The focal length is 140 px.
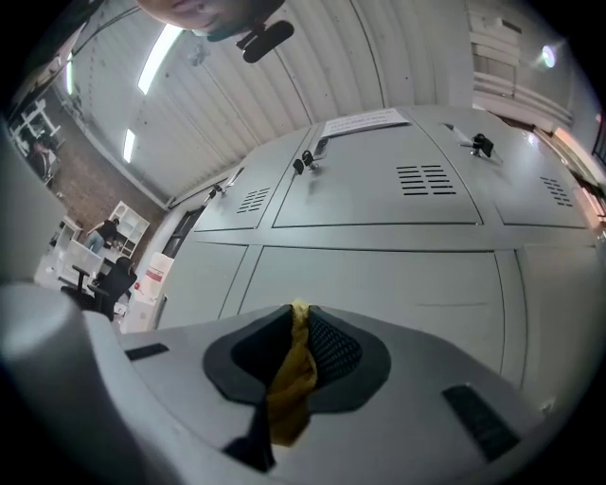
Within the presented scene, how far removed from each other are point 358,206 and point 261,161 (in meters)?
0.364

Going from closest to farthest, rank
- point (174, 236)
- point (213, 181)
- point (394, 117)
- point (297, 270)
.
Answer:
1. point (297, 270)
2. point (394, 117)
3. point (213, 181)
4. point (174, 236)

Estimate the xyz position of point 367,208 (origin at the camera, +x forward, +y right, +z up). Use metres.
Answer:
(0.157, 0.077, 0.035)

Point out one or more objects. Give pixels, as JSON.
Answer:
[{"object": "yellow fabric", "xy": [290, 379]}]

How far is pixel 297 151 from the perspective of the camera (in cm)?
33.2

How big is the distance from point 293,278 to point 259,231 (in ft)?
0.332

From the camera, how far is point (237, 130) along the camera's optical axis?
1.410 meters

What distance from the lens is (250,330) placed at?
6.5 centimetres

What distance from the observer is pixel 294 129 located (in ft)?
4.349

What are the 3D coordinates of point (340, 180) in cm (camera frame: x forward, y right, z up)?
(20.4, 5.8, 8.8)

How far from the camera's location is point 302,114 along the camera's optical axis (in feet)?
3.806

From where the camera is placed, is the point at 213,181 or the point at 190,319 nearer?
the point at 190,319

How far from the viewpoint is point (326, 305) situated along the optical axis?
12.1cm

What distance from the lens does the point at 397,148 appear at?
0.193m

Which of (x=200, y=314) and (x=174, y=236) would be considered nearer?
(x=200, y=314)

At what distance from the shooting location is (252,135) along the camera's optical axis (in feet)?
4.812

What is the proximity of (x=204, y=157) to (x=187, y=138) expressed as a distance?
16.34 inches

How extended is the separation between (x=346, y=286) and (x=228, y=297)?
0.150m
